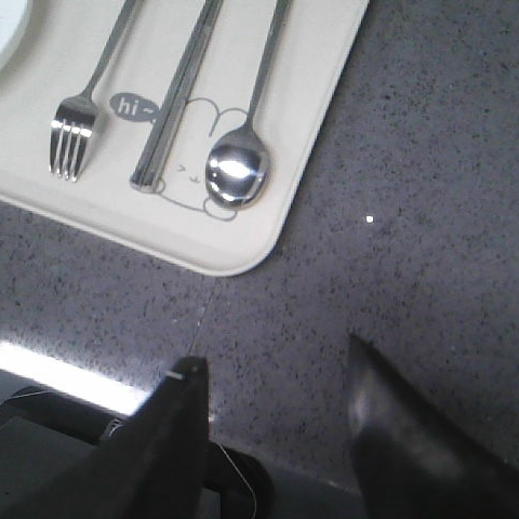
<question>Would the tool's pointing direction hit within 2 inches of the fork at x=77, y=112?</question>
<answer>No.</answer>
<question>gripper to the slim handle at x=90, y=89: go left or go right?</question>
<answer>Left.</answer>
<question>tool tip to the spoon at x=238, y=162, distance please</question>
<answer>21.3 centimeters.</answer>
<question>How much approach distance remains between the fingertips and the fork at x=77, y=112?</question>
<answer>22.6 centimeters.</answer>
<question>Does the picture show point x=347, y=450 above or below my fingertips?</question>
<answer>Below.</answer>
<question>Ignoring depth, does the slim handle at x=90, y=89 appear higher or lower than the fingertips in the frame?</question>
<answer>Higher.</answer>
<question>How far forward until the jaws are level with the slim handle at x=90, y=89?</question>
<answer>24.1 centimeters.</answer>
